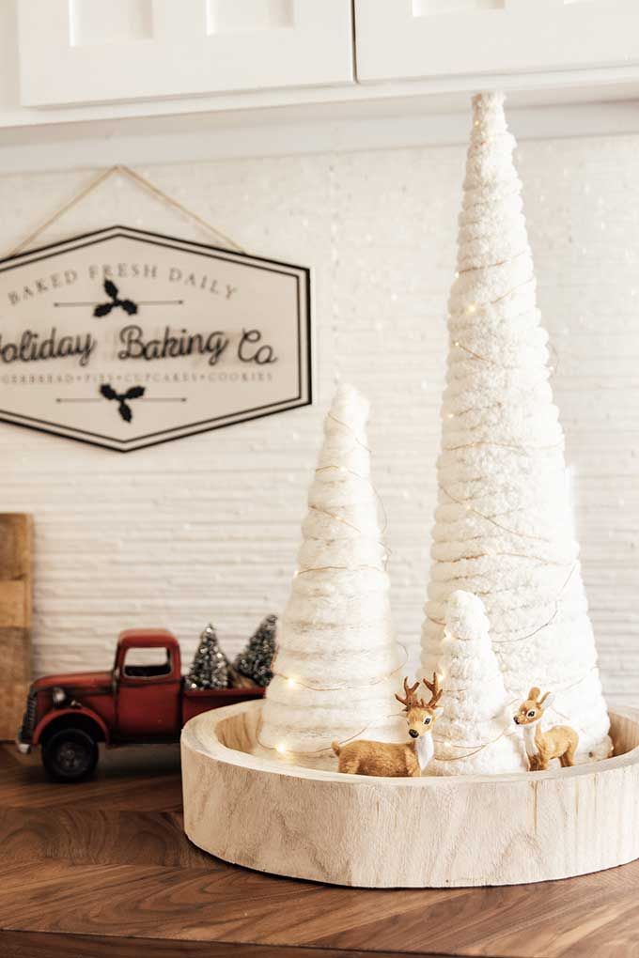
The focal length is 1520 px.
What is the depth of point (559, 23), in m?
1.10
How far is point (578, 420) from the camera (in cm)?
134.6
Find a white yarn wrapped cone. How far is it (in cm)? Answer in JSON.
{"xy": [508, 457], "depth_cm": 107.0}
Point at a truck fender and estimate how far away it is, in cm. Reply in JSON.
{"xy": [72, 715], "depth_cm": 125.5}
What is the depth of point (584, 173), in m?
1.35
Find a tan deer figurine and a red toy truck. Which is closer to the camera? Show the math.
Tan deer figurine: at (397, 753), depth ≈ 102.7 cm
Red toy truck: at (115, 705), depth ≈ 125.8 cm
Compare the depths: 102.7 < 125.8
Answer: tan deer figurine
